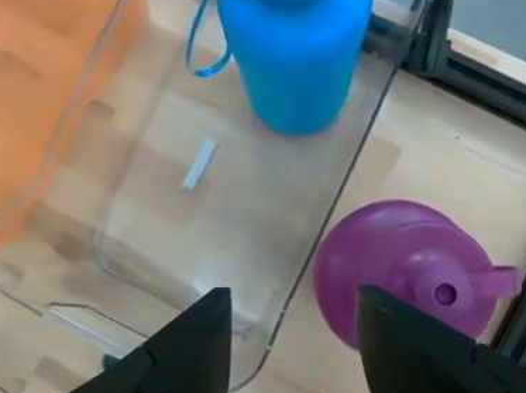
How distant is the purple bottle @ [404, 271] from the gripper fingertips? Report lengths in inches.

2.1 in

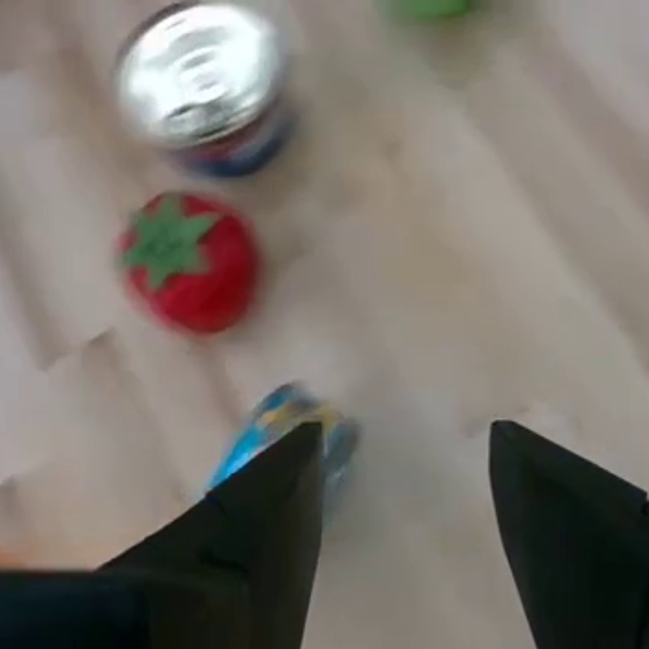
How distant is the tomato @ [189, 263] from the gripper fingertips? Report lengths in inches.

6.9 in

